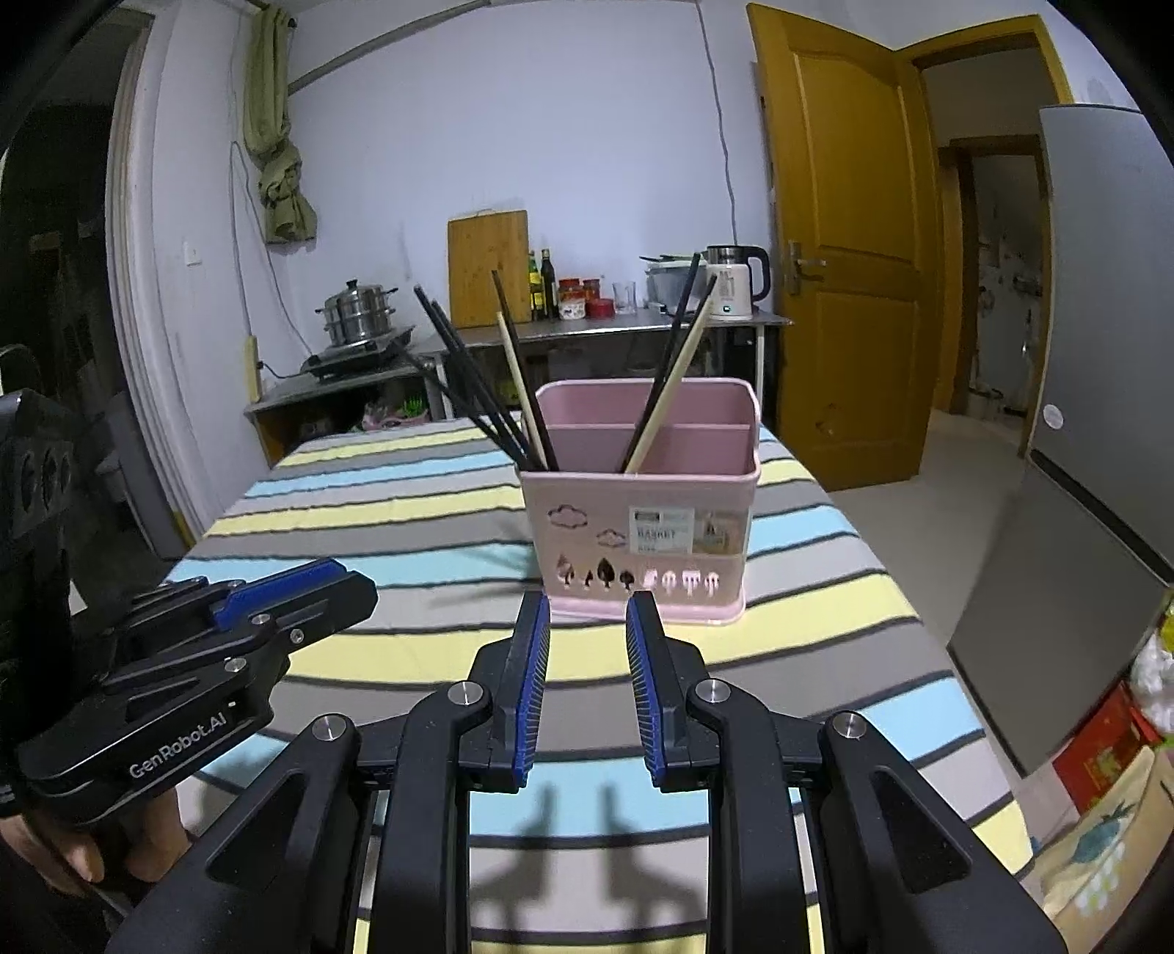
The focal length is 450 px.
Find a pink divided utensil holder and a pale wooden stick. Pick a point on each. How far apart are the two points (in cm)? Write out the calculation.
Pink divided utensil holder: at (666, 528), depth ≈ 26.3 cm
Pale wooden stick: at (540, 452), depth ≈ 29.4 cm
Gap in the image plane ≈ 9.0 cm
Depth gap = 29.4 − 26.3 = 3.1 cm
Distance = √(gap in the image plane² + depth gap²) = √(9.0² + 3.1²) = 9.5 cm
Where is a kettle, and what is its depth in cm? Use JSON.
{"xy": [735, 296], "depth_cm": 121.9}
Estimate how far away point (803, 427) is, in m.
1.544
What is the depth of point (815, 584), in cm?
30.0
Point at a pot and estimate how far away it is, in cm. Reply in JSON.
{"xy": [356, 312], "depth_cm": 129.8}
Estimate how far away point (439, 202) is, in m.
1.413
